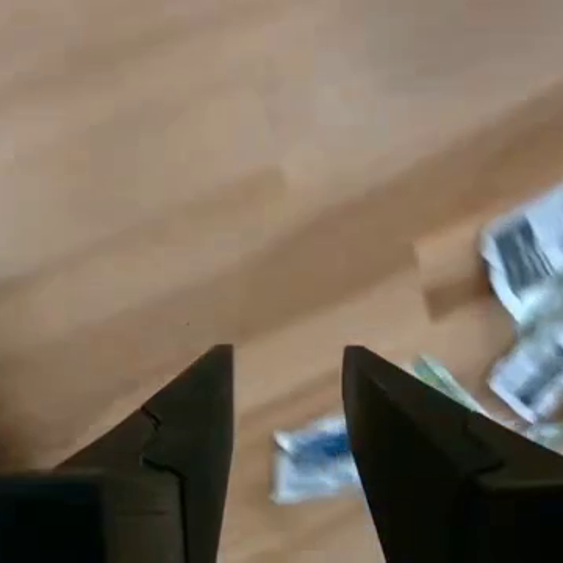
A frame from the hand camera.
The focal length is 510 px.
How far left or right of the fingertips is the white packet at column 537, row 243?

5.1 in to the right.

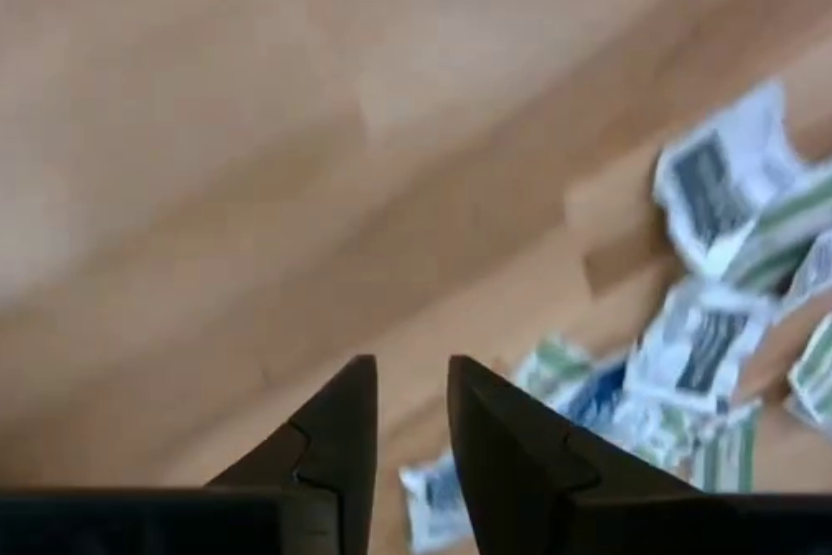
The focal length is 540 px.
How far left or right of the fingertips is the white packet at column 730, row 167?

4.6 in to the right.

